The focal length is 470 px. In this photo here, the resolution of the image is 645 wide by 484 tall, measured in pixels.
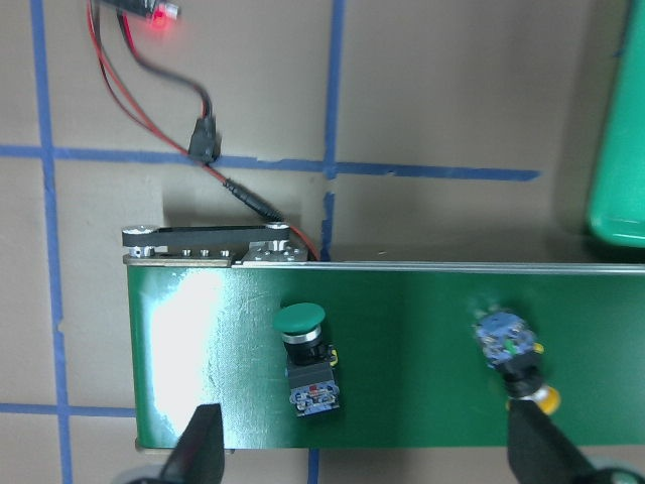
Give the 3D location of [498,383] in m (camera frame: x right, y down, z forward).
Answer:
(0.136, 0.110, 0.368)

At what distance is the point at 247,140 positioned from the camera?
39.9 centimetres

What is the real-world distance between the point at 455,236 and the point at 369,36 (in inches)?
7.33

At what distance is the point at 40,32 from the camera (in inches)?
14.82

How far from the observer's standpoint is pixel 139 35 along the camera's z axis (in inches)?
14.92

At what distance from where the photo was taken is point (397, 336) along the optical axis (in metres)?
0.358

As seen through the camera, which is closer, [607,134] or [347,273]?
[347,273]

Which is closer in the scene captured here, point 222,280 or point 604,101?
point 222,280

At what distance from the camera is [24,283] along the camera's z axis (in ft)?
1.371

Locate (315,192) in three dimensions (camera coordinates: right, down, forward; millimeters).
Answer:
(-8, -45, 409)

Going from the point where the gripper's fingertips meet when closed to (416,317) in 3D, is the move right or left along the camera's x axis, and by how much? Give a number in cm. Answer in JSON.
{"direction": "right", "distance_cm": 5.7}

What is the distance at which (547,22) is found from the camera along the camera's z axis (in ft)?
1.270

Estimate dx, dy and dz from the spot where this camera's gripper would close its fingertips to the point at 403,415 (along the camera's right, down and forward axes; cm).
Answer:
(5.0, 7.9, 21.0)

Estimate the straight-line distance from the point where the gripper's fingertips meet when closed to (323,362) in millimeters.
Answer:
194

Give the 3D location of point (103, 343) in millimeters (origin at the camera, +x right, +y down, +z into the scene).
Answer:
(-205, 92, 431)

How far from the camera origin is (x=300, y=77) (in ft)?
1.279

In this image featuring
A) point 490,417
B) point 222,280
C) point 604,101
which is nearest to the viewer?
point 222,280

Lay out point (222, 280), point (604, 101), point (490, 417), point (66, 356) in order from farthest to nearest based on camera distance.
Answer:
point (66, 356) > point (604, 101) > point (490, 417) > point (222, 280)

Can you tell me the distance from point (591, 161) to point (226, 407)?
0.374m

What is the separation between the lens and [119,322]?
1.402 ft

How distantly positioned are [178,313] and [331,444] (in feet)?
0.522

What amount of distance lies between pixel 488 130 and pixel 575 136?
0.256 feet

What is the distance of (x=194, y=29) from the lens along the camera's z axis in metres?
0.379

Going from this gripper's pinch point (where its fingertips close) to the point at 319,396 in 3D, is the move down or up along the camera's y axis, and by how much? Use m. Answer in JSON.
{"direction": "down", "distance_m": 0.059}

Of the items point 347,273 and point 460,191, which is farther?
point 460,191

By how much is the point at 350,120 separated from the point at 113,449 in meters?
0.383

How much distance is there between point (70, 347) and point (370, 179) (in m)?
0.315
